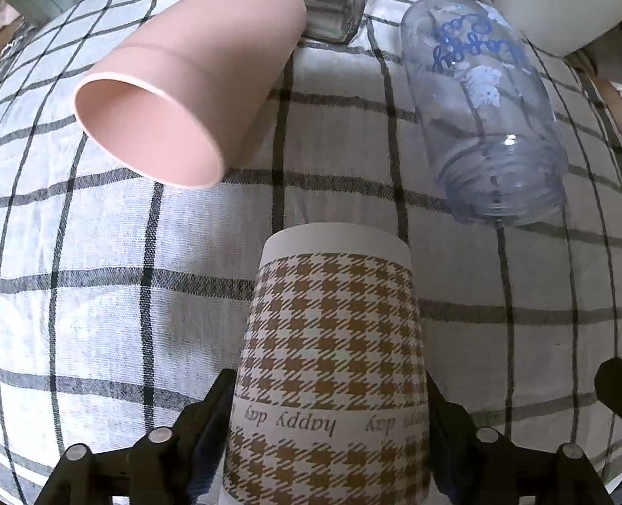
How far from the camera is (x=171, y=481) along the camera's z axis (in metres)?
0.055

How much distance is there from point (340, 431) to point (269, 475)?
0.81 inches

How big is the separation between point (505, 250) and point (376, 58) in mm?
139

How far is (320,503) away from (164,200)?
0.444ft

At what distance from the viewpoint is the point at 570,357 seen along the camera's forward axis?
0.424 ft

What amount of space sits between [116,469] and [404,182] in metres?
0.161

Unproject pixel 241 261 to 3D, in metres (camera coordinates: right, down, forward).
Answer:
(-0.029, 0.003, 0.130)

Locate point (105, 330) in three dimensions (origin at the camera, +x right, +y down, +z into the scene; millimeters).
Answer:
(-95, 32, 118)

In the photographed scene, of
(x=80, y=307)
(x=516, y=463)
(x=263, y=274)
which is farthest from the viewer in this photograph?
(x=80, y=307)

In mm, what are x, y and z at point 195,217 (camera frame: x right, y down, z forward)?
(-52, -16, 134)

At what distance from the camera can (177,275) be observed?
0.127 metres

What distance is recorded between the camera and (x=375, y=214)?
0.459 feet

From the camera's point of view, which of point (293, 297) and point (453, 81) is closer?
point (293, 297)

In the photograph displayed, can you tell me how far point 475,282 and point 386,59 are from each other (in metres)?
0.147

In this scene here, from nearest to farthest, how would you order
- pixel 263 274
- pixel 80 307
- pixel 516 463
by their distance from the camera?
pixel 516 463 → pixel 263 274 → pixel 80 307

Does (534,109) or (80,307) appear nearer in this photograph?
(534,109)

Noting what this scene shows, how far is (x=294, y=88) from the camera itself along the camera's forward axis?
156 mm

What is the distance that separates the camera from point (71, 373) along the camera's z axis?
11.0 cm

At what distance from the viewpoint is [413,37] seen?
0.408 feet

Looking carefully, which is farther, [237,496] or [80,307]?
[80,307]

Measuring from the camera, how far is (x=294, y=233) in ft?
0.291

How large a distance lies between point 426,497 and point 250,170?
14.4 cm

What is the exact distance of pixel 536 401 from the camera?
12.2 centimetres
